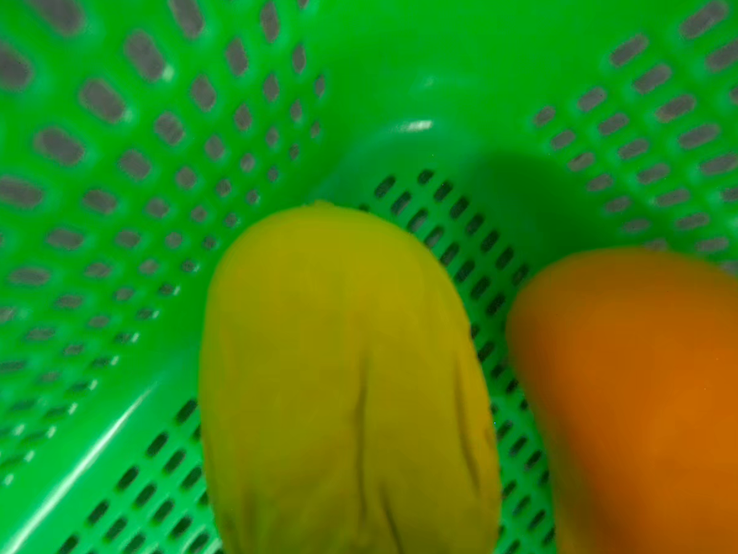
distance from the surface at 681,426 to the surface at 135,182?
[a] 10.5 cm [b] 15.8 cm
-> [a] 10.5 cm
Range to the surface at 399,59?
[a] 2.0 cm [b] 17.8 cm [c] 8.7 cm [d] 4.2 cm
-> [c] 8.7 cm
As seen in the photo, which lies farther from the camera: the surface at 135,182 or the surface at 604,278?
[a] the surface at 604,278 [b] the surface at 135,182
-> [a] the surface at 604,278
